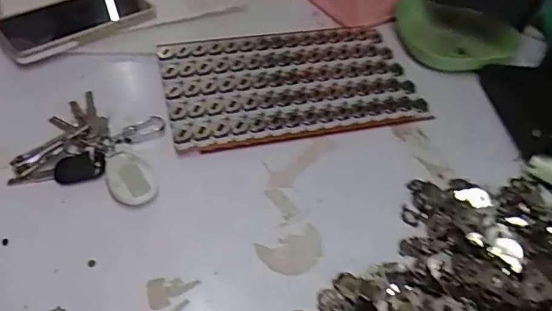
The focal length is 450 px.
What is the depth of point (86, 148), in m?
0.401
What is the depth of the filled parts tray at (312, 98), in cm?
47.9
